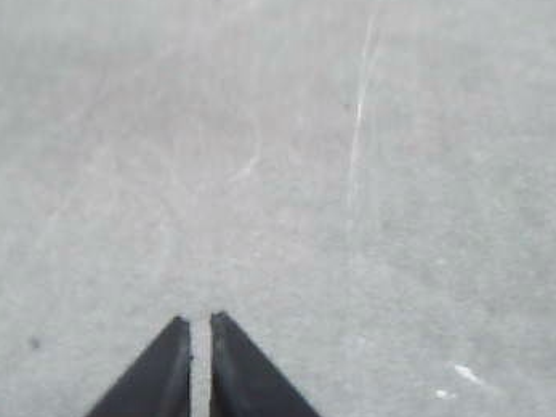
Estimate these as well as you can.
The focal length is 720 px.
The depth of point (77,127) is 0.322 metres.
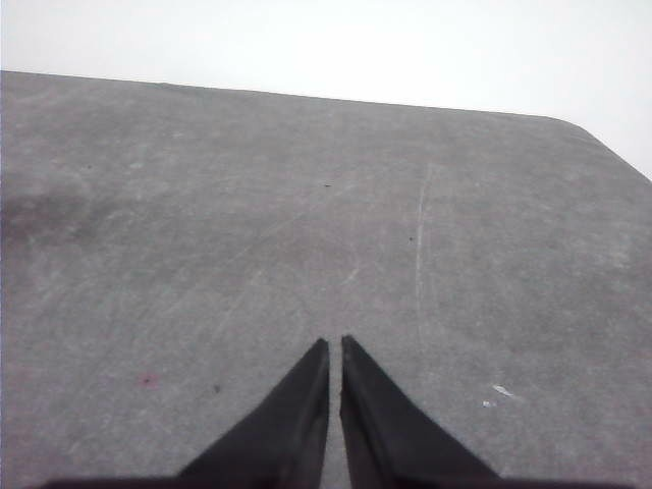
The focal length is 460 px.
The depth of point (6,307) is 0.278 metres.
